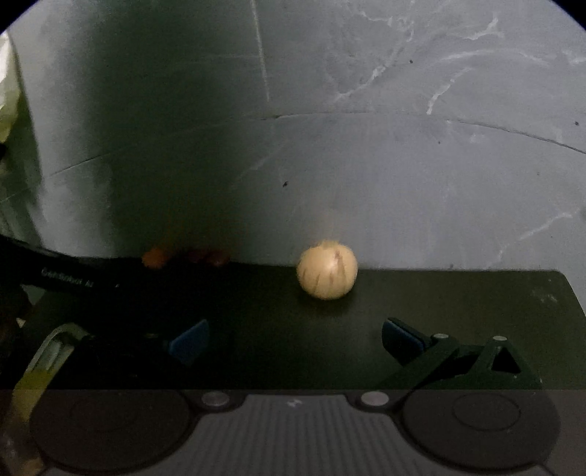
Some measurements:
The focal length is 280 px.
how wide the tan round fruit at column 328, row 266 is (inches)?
1.7 inches

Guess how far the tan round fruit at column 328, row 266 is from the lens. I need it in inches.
7.7 inches

